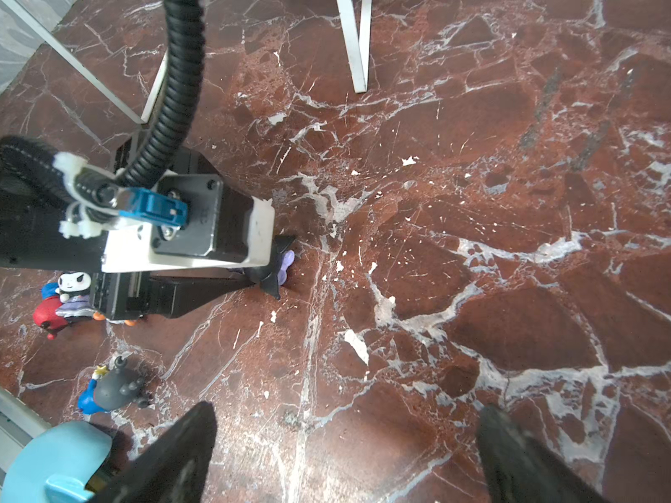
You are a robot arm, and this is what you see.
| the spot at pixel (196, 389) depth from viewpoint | 9 inches. |
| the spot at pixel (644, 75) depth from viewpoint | 9 inches. |
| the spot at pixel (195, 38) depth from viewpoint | 4 inches. |
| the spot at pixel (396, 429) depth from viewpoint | 7 inches. |
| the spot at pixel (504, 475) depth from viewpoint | 3 inches. |
